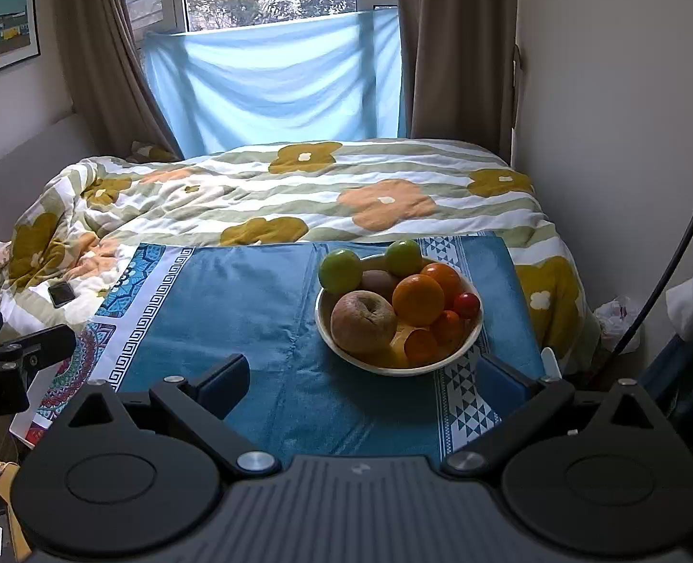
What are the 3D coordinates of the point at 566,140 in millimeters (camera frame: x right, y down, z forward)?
(752, -482, 990)

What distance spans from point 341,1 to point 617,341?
1740 millimetres

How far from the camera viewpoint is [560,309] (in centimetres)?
67.4

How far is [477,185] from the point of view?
109.7cm

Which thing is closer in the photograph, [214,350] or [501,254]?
[214,350]

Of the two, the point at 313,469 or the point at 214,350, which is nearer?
the point at 313,469

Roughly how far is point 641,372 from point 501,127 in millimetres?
1196

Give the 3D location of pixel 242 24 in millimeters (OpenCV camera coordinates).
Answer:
(-518, -1236, 1346)

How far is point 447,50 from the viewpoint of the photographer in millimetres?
1250

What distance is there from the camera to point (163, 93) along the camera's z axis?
60.47 inches

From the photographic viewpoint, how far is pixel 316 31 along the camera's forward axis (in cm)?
137.8

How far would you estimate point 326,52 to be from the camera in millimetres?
1450

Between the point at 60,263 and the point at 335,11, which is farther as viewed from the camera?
the point at 335,11

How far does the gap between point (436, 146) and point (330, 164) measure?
1.437 ft

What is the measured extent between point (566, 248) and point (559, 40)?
30.30 inches

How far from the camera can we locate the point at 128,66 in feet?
4.274

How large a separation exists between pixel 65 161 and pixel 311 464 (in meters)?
1.920

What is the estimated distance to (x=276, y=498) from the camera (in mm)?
48

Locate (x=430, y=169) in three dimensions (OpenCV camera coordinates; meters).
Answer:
(0.295, -0.395, 1.195)

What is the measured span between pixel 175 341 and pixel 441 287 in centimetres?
35.8

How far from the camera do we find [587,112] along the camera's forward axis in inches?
32.65

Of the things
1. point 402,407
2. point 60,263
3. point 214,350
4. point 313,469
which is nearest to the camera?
point 313,469

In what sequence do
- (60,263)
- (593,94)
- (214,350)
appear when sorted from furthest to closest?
1. (60,263)
2. (593,94)
3. (214,350)
